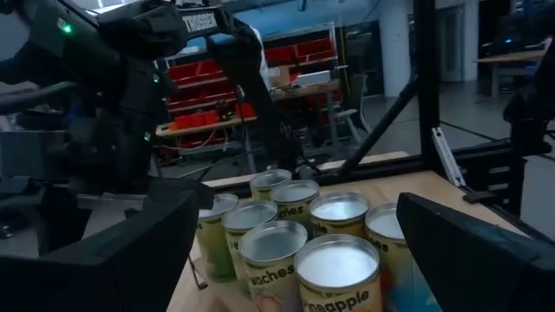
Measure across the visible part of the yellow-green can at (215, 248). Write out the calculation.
Actual span ≈ 11.7 cm
Endpoints: (214, 282), (217, 194)
Apparent span = √((217 − 214)² + (282 − 194)²) = 88 px
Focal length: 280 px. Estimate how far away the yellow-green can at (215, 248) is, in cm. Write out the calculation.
Distance = focal length × actual span ÷ apparent span = 280 × 11.7 ÷ 88 = 37.2 cm
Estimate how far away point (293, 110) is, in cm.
324.5
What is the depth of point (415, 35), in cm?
64.4
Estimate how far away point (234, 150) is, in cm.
372.7
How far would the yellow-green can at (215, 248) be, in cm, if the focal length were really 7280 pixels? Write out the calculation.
Distance = focal length × actual span ÷ apparent span = 7280 × 11.7 ÷ 88 = 967.9 cm
